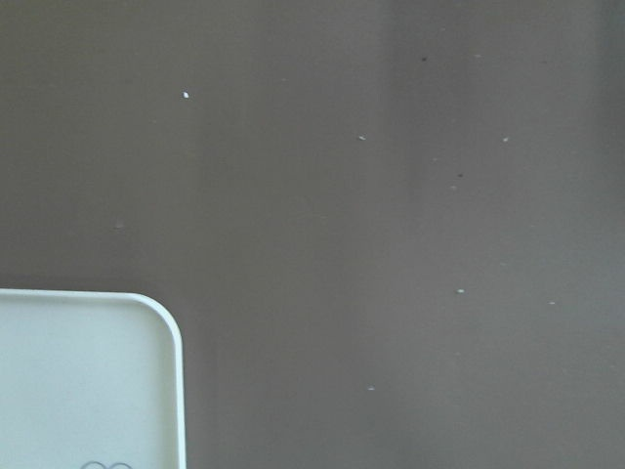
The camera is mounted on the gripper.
Q: What's the camera depth reading for the surface at 540,107?
A: 10.8 in.
Q: Give me the direct distance from the surface at 187,65 to the surface at 580,381.
A: 12.3 in.
Q: What's the camera's distance to the surface at 444,415?
A: 11.0 in.
Q: Does the surface at 187,65 lie beyond 19 in of the camera? Yes or no?
A: No.
Q: What depth would a depth sensor at the camera report for the surface at 441,328?
A: 10.9 in.
Q: Let me know the depth of the surface at 580,381.
A: 11.2 in.
Q: the camera and the surface at 100,60 more than 4 in apart? Yes or no?
A: Yes.
Q: quick q: the surface at 433,23 under 22 in from the cam? Yes or no?
A: Yes.
